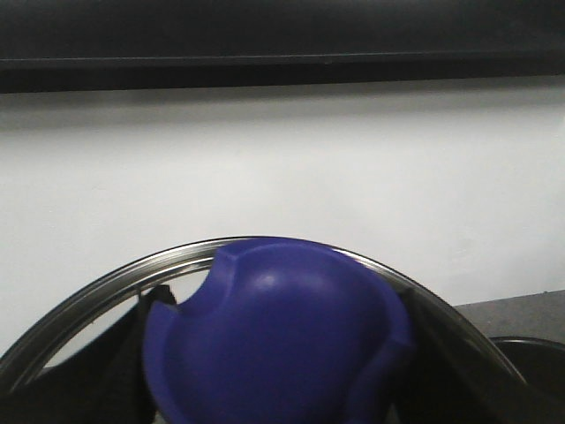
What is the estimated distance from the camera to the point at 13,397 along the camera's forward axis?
0.064 metres

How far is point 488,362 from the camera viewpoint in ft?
0.266

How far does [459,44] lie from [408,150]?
126 mm

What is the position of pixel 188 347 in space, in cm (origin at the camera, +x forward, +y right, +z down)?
(9.5, -2.1, 3.3)

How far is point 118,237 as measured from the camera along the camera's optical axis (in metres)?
0.413

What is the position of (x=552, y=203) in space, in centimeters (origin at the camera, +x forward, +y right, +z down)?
(51.7, 31.6, 1.1)

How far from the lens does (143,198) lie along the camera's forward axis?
402 millimetres

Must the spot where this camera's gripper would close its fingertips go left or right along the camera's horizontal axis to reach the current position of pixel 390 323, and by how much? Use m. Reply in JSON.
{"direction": "right", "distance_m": 0.025}

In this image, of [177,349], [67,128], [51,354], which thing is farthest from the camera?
[67,128]

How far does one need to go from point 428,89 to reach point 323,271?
0.356 metres

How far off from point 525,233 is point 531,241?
17 millimetres

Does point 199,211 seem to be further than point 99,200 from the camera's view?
Yes

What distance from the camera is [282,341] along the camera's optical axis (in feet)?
0.350

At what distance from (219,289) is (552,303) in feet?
1.978

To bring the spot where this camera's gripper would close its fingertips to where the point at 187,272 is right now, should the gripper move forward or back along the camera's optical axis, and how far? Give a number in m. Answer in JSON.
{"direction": "forward", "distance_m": 0.056}

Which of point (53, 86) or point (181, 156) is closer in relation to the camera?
point (53, 86)

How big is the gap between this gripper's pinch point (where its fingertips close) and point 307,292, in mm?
10

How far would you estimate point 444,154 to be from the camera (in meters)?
0.456

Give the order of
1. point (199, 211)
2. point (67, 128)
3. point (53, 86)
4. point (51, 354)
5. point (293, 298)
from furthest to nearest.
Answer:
point (199, 211), point (67, 128), point (53, 86), point (51, 354), point (293, 298)

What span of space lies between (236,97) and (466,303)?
1.294 feet

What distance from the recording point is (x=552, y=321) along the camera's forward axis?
21.31 inches

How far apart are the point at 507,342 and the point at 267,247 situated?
0.956 feet

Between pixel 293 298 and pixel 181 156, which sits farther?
pixel 181 156

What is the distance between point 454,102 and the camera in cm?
43.6

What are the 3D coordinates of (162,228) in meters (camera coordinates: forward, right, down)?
(0.419, -0.116, 0.033)

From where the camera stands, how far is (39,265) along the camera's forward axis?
1.342ft

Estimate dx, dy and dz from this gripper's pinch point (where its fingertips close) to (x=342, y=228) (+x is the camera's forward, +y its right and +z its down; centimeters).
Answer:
(34.8, 6.4, 0.3)
